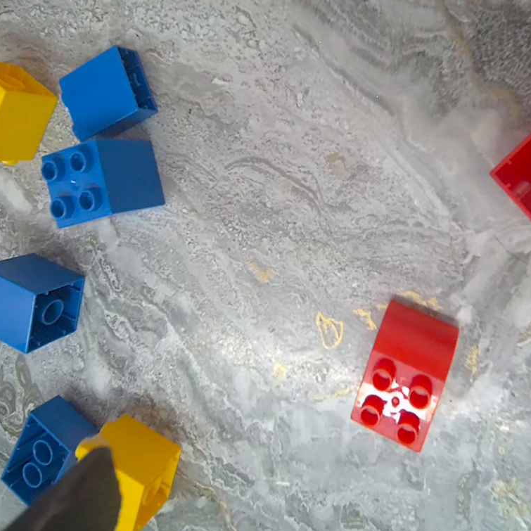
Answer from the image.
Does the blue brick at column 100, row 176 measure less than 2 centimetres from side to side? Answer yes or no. no
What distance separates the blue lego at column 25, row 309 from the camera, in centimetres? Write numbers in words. twenty-four centimetres
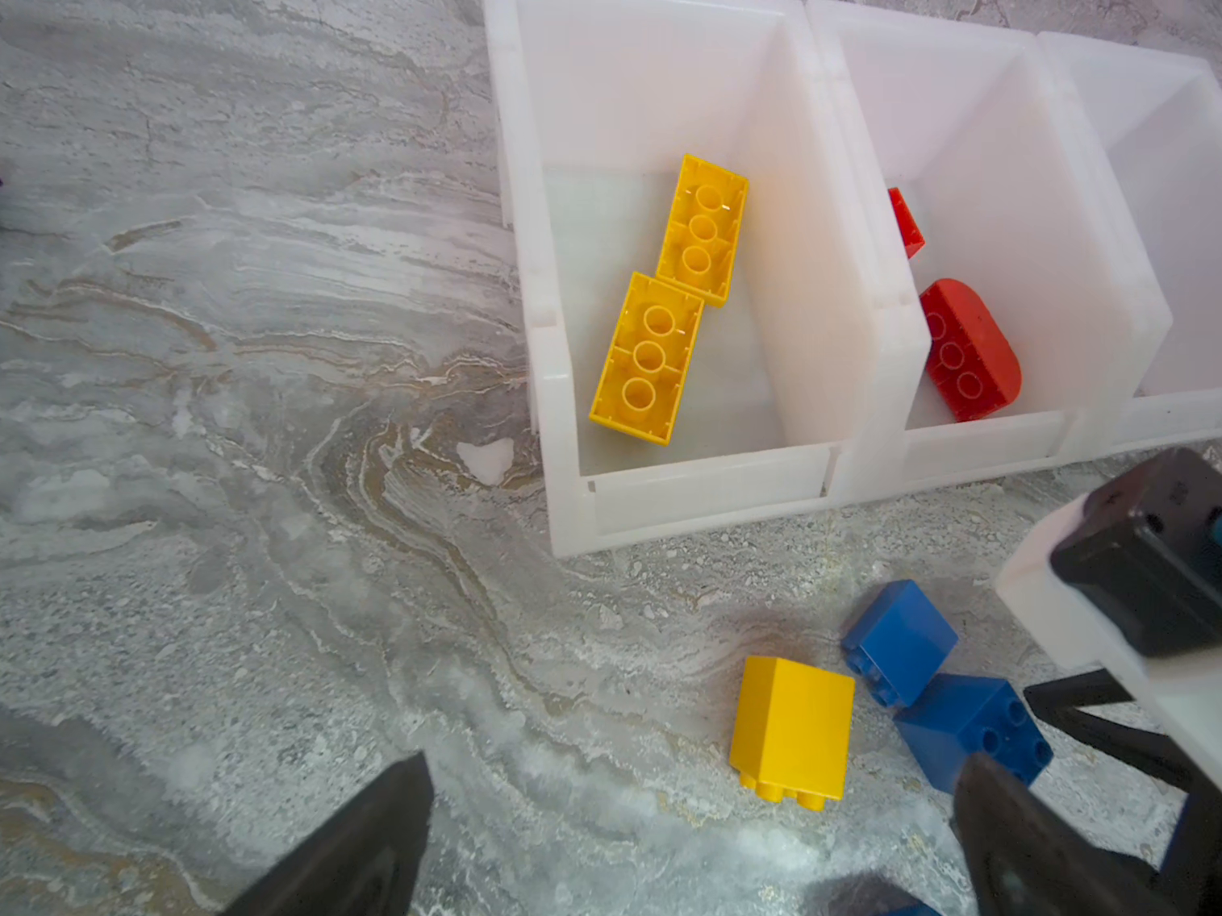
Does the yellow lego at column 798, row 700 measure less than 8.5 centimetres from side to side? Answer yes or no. yes
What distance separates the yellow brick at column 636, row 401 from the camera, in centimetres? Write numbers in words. twenty-two centimetres
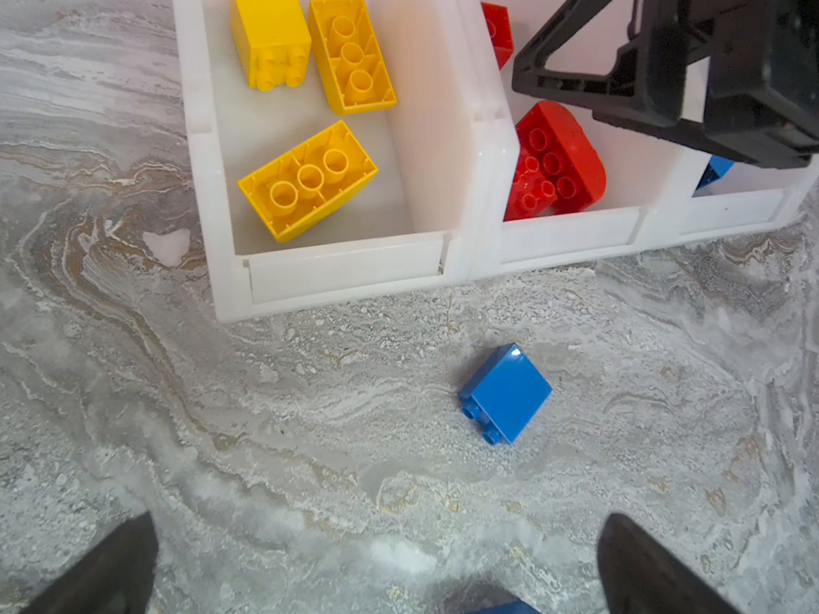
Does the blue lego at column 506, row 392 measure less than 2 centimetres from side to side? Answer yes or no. no
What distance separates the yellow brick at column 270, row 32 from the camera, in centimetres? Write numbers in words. twenty-three centimetres
